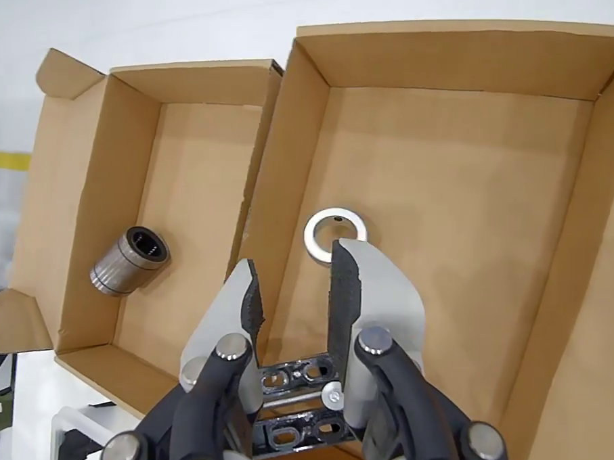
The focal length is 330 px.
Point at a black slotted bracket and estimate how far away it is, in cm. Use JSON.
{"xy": [304, 434], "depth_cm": 21.7}
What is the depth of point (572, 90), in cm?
19.9
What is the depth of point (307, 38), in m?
0.222
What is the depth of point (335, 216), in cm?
25.8
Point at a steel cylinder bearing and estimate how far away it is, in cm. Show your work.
Position in the image: (130, 260)
Edges: (101, 292), (158, 235)
Size in the image = √((158 − 101)² + (292 − 235)²) = 81 px
True size ≈ 8.4 cm
Distance from the camera = focal length × true size ÷ size in the image = 330 × 8.4 ÷ 81 = 34.2 cm
